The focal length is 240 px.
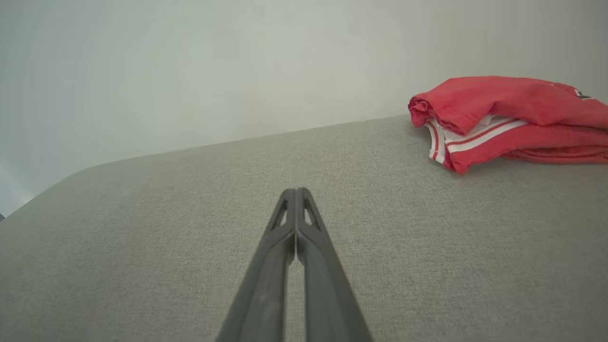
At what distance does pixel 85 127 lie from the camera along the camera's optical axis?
0.707 m

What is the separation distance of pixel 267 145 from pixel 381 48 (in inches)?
14.12

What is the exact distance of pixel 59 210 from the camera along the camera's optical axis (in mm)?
369

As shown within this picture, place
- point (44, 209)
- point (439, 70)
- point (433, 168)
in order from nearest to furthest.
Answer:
point (433, 168) → point (44, 209) → point (439, 70)

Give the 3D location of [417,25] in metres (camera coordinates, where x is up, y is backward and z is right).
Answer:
(0.315, -0.523, 0.246)

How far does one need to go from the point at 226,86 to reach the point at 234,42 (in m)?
0.104

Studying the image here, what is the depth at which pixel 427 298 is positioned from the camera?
0.524 feet

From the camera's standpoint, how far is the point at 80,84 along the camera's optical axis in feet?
2.111

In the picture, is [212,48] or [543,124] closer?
[543,124]

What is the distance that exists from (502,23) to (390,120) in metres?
0.360

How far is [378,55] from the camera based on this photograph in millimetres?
557

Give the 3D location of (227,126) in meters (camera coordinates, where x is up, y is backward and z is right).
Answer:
(0.124, -0.671, -0.216)

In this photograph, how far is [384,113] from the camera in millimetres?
617

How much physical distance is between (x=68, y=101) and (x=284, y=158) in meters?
0.750

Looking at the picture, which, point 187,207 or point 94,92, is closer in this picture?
point 187,207

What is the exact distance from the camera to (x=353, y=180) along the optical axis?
0.916 ft

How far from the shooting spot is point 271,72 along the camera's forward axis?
1.951ft

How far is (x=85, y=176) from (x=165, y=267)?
17.57 inches

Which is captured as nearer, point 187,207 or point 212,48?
point 187,207

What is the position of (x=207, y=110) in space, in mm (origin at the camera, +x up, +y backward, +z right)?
(166, -653, -264)

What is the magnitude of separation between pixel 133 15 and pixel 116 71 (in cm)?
15.5

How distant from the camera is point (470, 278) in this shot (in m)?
0.164

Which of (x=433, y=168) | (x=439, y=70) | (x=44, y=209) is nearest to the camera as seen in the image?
(x=433, y=168)
